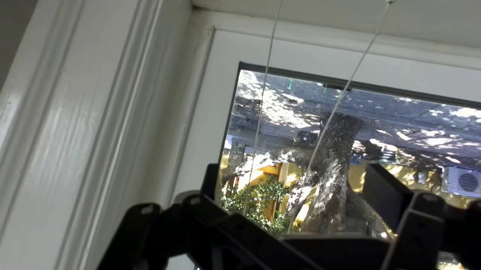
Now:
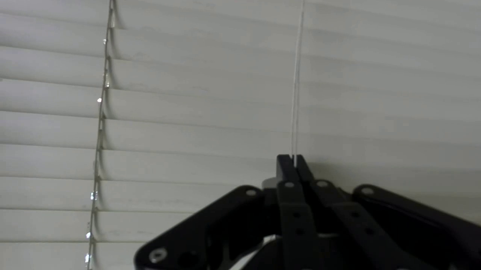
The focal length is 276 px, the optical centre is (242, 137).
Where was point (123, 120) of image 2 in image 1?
out of view
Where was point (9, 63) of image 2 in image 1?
out of view
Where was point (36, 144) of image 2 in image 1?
out of view
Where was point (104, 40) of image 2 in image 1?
out of view
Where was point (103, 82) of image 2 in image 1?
out of view
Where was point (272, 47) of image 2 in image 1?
out of view
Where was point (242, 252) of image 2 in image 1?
on the gripper
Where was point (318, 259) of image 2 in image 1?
on the gripper
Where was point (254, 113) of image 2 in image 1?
out of view
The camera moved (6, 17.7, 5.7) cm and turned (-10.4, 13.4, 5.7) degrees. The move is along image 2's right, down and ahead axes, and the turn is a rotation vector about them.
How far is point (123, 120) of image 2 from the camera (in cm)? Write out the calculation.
Match in image 1: out of view, so can't triangulate
Depth: about 17.5 cm
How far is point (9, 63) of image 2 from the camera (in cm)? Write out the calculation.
Match in image 1: out of view, so can't triangulate
Depth: about 16.5 cm
